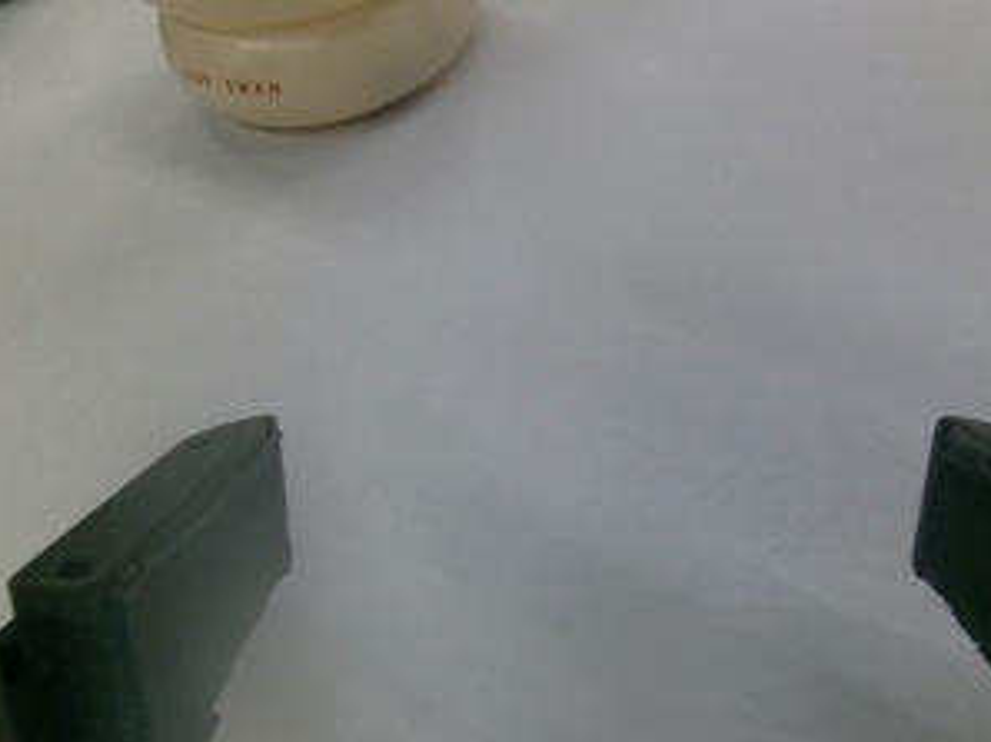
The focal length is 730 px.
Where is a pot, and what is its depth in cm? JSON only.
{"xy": [314, 64], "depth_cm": 20.1}
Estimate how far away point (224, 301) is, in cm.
18.7
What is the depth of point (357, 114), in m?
0.218
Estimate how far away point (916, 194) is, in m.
0.176
